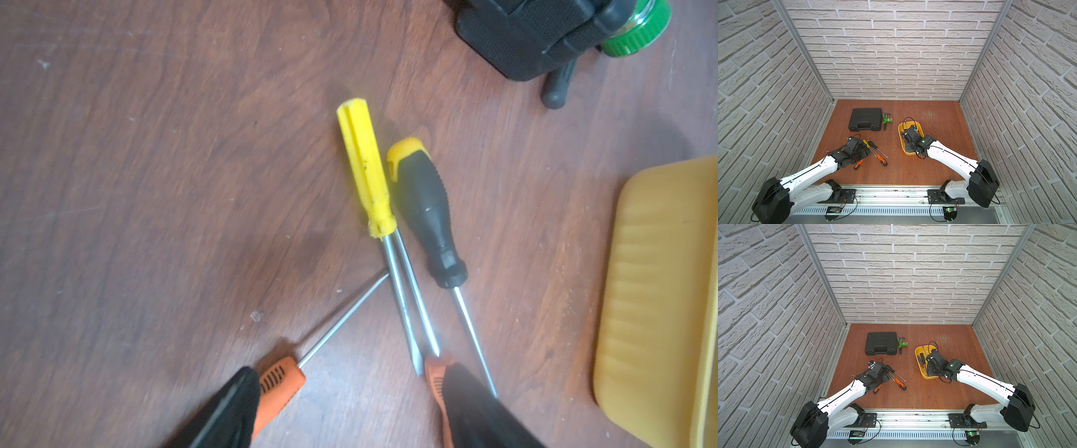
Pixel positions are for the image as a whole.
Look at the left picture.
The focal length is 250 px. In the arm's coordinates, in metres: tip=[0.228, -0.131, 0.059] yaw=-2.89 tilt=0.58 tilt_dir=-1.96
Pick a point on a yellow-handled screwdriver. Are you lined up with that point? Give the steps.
Yellow-handled screwdriver: pixel (365, 171)
Going straight down, the gripper lands at: (321, 322)
Gap right in the image ≈ 0.020 m
Gap up in the image ≈ 0.078 m
Image right, in the arm's axes = (cos(yaw), sin(yaw)) = (cos(-2.89), sin(-2.89)) = (-0.969, -0.249)
Image up, in the arm's axes = (-sin(yaw), cos(yaw)) = (0.249, -0.969)
Move = gap right * image right + gap up * image up = 0.020 * (-0.969, -0.249) + 0.078 * (0.249, -0.969) = (0.000, -0.081) m
Target = tip + move = (0.228, -0.131) + (0.000, -0.081) = (0.228, -0.212) m
Length of the move = sqrt(0.000^2 + (-0.081)^2) = 0.081 m
Lined up (within 0.02 m)? 0.081 >= 0.02, so no
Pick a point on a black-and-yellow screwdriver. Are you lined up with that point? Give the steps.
Black-and-yellow screwdriver: pixel (424, 210)
Going straight down, the gripper lands at: (321, 322)
Gap right in the image ≈ 0.053 m
Gap up in the image ≈ 0.060 m
Image right, in the arm's axes = (cos(yaw), sin(yaw)) = (cos(-2.89), sin(-2.89)) = (-0.969, -0.249)
Image up, in the arm's axes = (-sin(yaw), cos(yaw)) = (0.249, -0.969)
Move = gap right * image right + gap up * image up = 0.053 * (-0.969, -0.249) + 0.060 * (0.249, -0.969) = (-0.036, -0.071) m
Target = tip + move = (0.228, -0.131) + (-0.036, -0.071) = (0.192, -0.202) m
Length of the move = sqrt((-0.036)^2 + (-0.071)^2) = 0.080 m
Lined up (within 0.02 m)? 0.080 >= 0.02, so no
